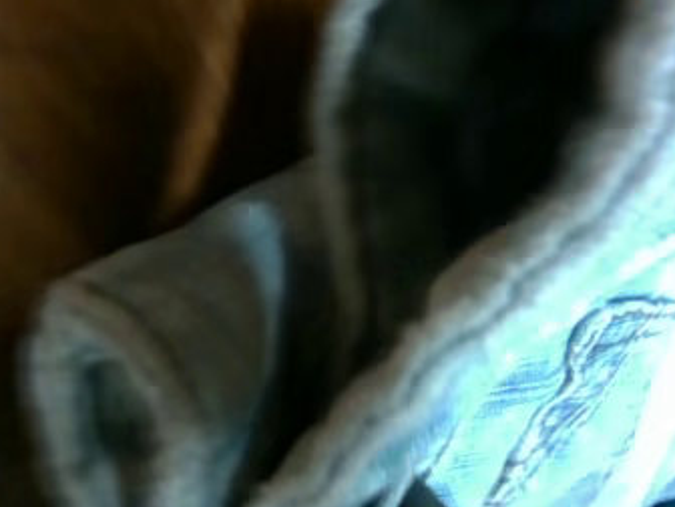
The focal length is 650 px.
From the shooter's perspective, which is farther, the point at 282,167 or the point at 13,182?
the point at 282,167

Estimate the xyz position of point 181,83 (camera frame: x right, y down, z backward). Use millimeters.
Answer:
(-16, -18, -67)

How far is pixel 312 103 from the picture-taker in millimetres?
81

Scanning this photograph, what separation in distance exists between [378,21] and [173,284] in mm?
38

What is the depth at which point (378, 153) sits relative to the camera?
79 millimetres

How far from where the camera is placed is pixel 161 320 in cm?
6.4

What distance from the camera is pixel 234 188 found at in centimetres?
8.0

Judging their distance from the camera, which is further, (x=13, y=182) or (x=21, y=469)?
(x=21, y=469)

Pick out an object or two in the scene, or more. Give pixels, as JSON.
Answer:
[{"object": "folded waistband", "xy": [571, 274]}]

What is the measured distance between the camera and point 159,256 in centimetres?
6.9

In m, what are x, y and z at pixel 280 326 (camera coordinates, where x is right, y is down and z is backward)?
(-0.007, 0.008, -0.072)

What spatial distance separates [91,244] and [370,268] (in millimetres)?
33

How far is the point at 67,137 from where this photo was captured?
61 millimetres

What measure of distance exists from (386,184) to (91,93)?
3.6 centimetres

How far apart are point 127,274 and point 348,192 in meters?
0.03

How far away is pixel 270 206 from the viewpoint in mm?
76

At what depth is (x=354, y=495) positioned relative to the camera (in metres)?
0.07
